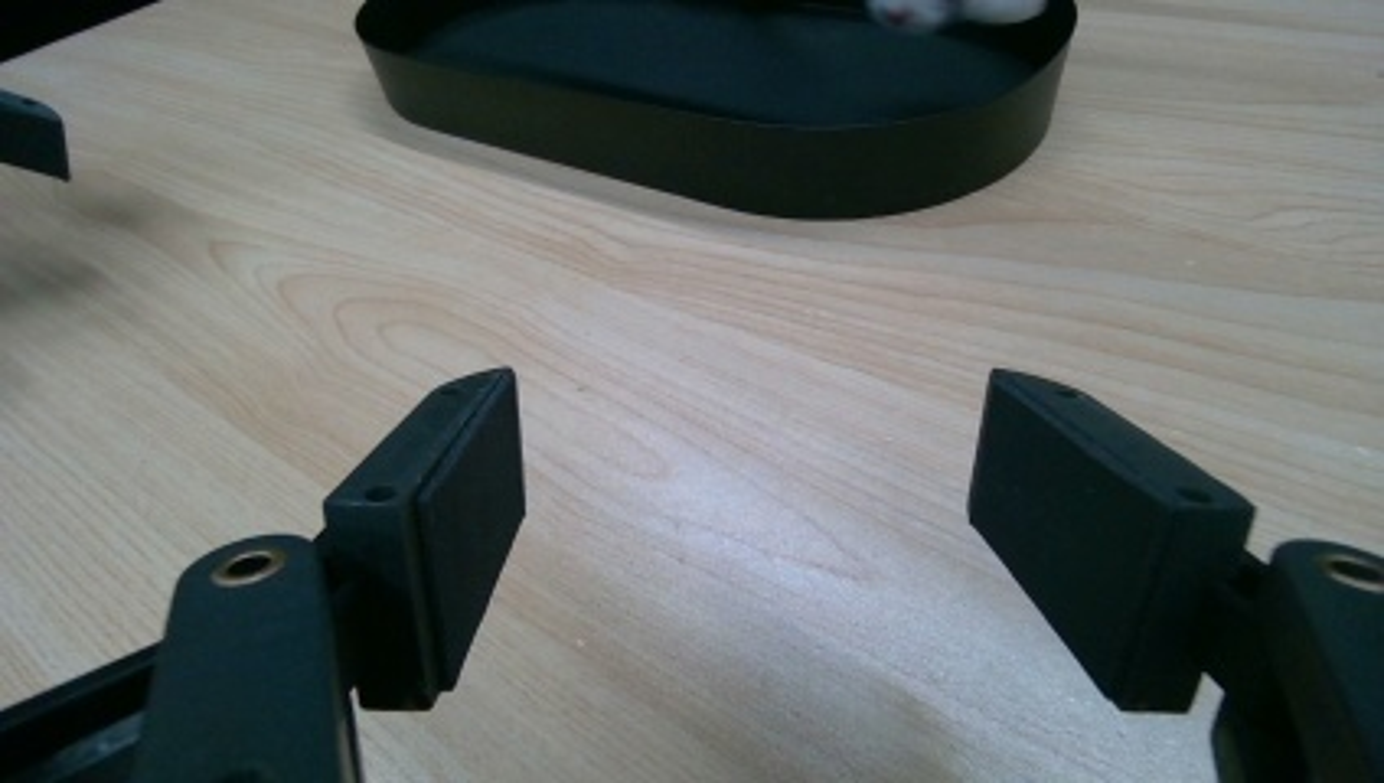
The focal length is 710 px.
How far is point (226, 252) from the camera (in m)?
0.24
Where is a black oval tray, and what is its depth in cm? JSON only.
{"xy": [638, 115], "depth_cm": 22.0}
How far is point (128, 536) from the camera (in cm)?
16.4
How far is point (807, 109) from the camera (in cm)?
26.1
